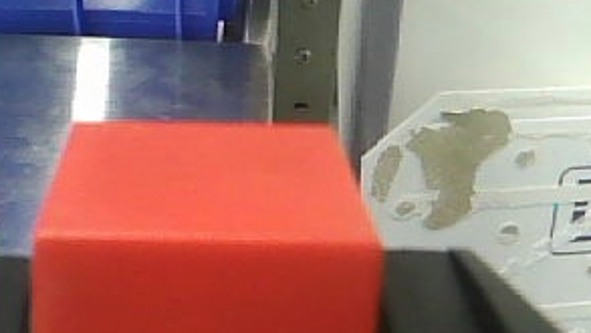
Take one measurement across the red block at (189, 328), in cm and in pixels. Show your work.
Actual size ≈ 3.4 cm
Endpoints: (33, 328), (374, 328)
Size in pixels = 374 − 33 = 341 px
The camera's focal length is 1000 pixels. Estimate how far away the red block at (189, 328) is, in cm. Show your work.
Depth = focal length × actual size ÷ size in pixels = 1000 × 3.4 ÷ 341 = 10.0 cm
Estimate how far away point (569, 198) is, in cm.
89.0
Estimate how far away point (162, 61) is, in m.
0.588
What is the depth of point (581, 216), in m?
0.900
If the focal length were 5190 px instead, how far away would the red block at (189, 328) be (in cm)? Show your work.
Depth = focal length × actual size ÷ size in pixels = 5190 × 3.4 ÷ 341 = 51.7 cm
